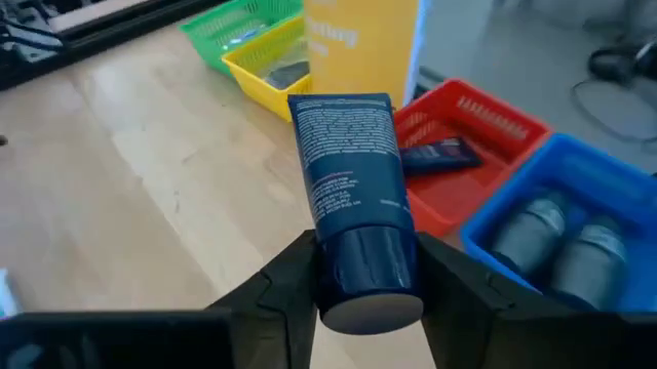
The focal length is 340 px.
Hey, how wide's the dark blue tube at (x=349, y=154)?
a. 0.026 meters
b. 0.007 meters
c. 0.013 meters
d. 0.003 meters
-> a
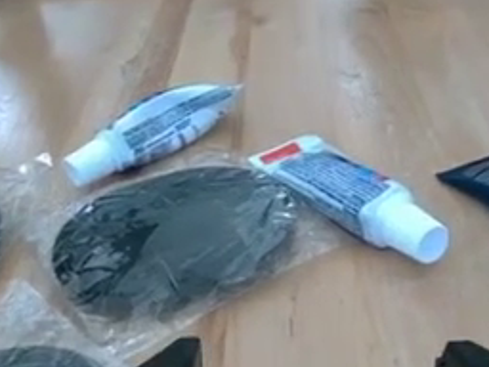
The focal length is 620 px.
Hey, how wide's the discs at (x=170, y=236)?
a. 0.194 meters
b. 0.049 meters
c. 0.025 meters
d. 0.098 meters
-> d
